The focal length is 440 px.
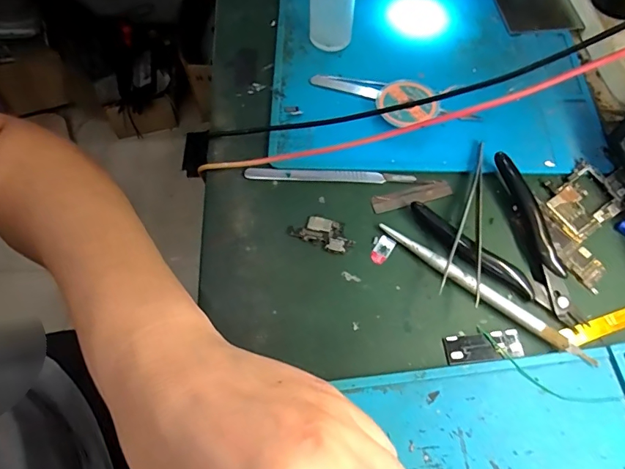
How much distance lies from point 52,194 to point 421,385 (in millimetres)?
236

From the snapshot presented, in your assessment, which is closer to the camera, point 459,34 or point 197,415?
point 197,415

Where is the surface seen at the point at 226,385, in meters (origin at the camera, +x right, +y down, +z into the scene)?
(-0.034, 0.060, 0.177)

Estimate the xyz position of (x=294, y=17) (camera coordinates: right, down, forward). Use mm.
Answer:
(-15, -186, 377)

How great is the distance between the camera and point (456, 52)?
0.358 metres

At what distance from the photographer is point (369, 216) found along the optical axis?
0.971ft

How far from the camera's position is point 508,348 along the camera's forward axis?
254mm

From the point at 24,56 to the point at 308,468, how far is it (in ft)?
4.667

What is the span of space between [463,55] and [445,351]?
9.60 inches

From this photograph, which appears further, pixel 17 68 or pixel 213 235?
pixel 17 68

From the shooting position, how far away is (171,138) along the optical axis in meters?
1.289

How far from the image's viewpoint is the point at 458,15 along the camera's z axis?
0.375 meters

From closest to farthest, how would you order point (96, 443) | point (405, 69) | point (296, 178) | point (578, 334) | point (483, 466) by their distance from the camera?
point (483, 466)
point (578, 334)
point (296, 178)
point (405, 69)
point (96, 443)

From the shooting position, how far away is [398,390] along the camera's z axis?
243 millimetres

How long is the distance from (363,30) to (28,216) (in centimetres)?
28.4

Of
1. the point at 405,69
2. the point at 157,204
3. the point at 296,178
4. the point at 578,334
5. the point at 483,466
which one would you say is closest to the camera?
the point at 483,466

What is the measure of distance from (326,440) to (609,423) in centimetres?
17.3

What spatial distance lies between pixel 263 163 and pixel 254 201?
0.027 metres

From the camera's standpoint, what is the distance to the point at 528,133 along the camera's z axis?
322 mm

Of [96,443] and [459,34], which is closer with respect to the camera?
[459,34]

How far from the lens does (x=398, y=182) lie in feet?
1.008

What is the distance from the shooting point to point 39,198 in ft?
0.826

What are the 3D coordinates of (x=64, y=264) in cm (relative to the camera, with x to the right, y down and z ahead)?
(-12.2, 1.5, 21.9)
